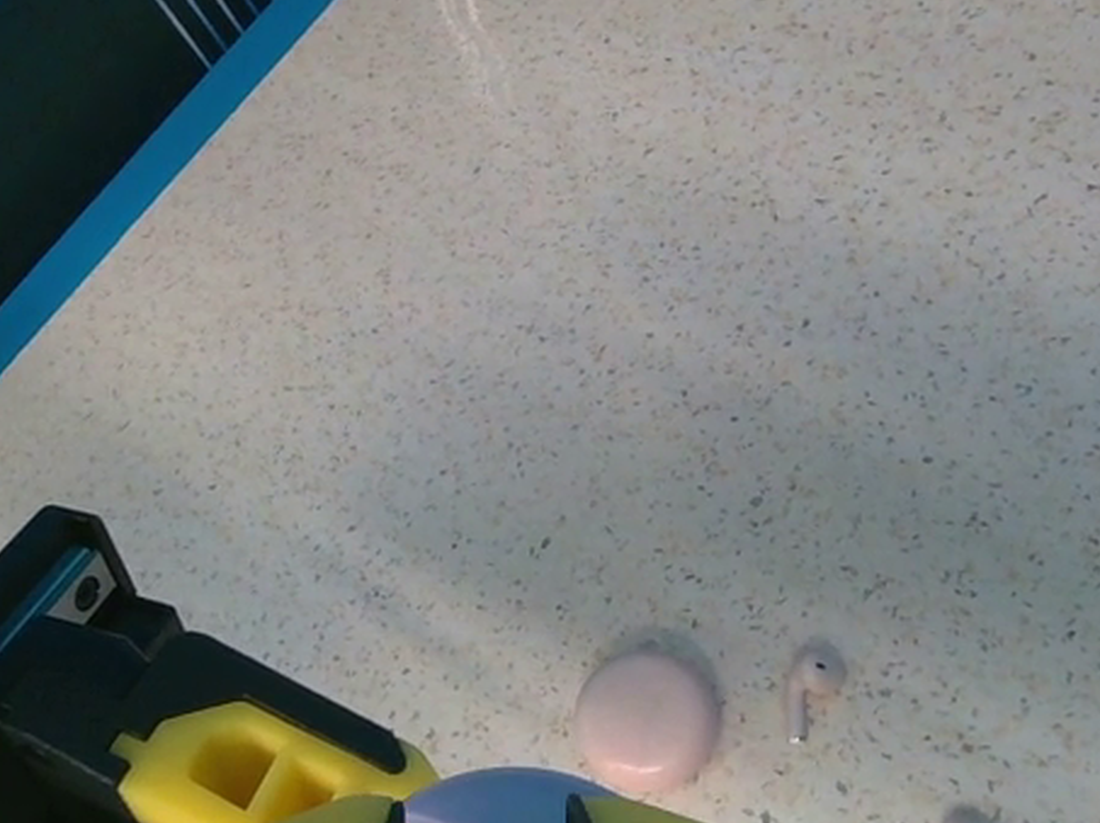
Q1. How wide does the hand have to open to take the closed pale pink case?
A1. ~5 centimetres

